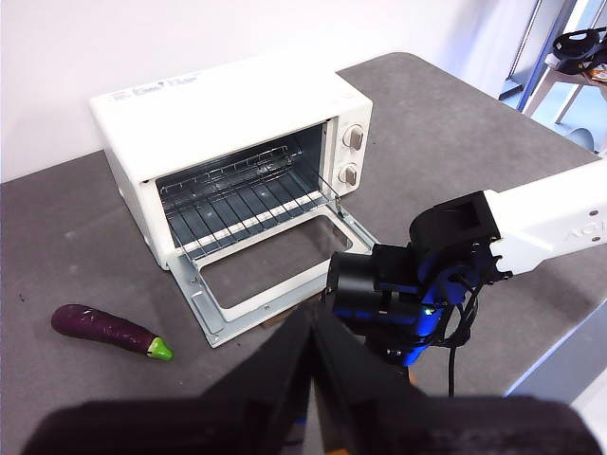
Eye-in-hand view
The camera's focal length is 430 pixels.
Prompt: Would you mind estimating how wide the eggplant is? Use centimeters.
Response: 3.4

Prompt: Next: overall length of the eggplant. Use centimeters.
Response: 15.2

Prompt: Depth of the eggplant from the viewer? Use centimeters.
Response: 55.6

